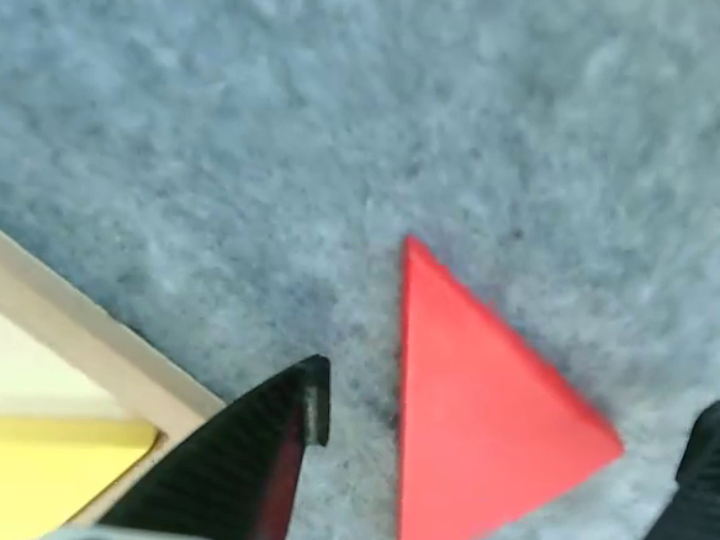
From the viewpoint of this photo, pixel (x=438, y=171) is 10.5 centimeters away.
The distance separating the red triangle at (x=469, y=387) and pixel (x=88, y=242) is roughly 8.4 centimeters.
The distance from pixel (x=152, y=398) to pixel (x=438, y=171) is 7.6 centimeters.
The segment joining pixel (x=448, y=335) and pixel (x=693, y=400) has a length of 6.1 centimeters.
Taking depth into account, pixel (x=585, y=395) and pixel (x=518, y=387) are 2.0 centimeters apart.
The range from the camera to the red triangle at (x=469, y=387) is 11.8 centimeters.
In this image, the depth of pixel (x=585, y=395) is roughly 12.6 centimeters.
